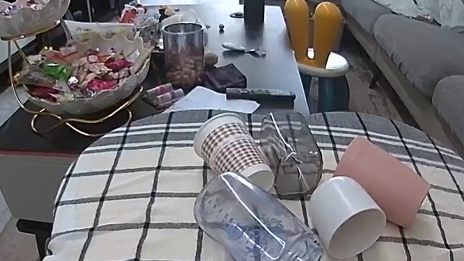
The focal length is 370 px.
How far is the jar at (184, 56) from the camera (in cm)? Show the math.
True size ≈ 9.5 cm
Edges: (165, 58), (204, 55)
Size in the image = √((204 − 165)² + (58 − 55)²) = 39 px
Distance = focal length × true size / size in the image = 370 × 9.5 / 39 = 90.1 cm
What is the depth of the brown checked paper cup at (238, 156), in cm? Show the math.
True size ≈ 6.1 cm
Edges: (213, 172), (258, 144)
Size in the image = √((258 − 213)² + (172 − 144)²) = 53 px
Distance = focal length × true size / size in the image = 370 × 6.1 / 53 = 42.6 cm
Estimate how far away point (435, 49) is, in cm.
108.9
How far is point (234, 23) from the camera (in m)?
1.343
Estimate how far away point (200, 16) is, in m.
1.445
